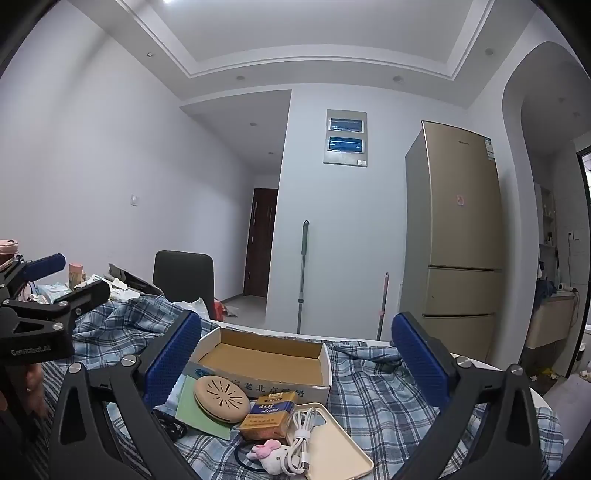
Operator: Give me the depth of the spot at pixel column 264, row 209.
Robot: Estimated at 173.2 inches.
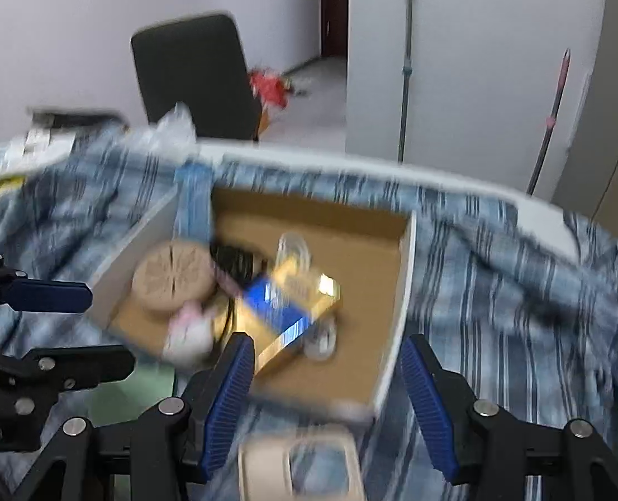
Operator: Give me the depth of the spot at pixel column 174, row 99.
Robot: Estimated at 37.9 inches.
